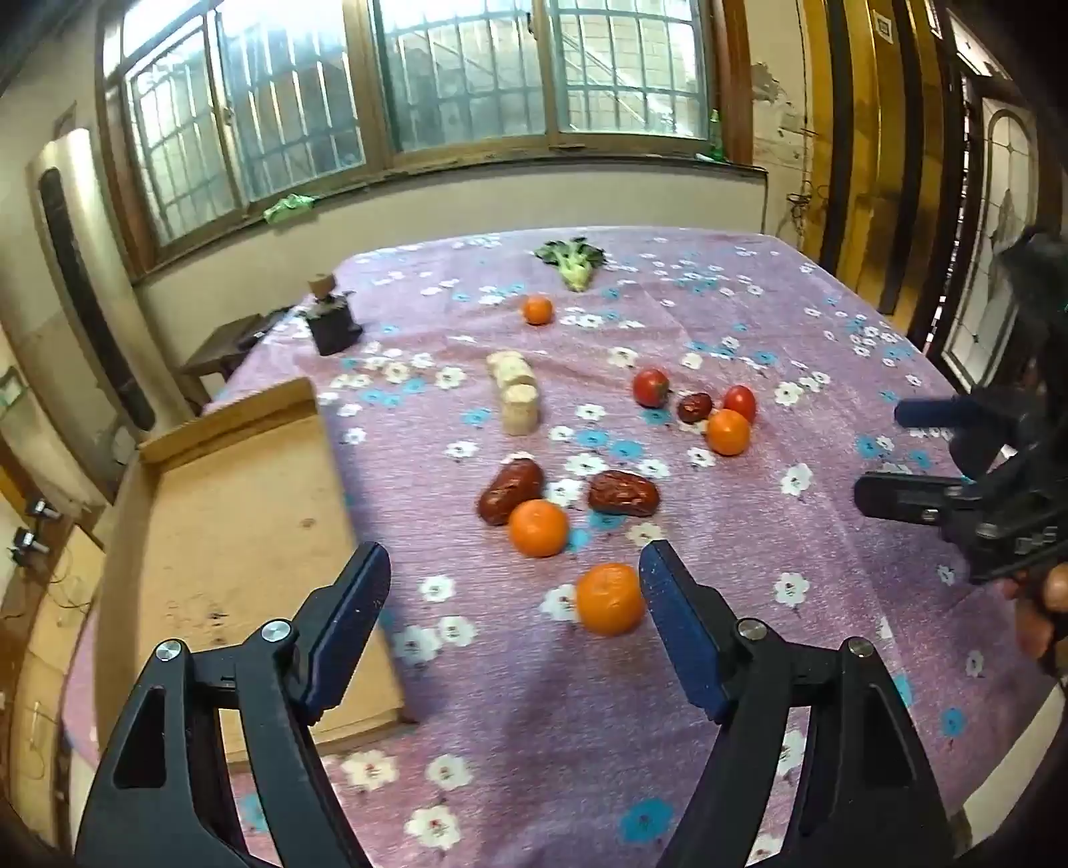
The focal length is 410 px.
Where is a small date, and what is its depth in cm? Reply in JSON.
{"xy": [617, 493], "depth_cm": 23.1}
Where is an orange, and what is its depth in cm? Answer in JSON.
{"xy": [609, 604], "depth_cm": 17.7}
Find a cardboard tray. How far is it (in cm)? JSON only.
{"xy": [231, 519], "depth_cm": 25.6}
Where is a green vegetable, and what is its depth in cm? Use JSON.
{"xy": [576, 257], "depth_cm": 52.9}
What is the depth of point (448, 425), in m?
0.325
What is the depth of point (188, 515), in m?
0.258
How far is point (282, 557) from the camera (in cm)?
23.4
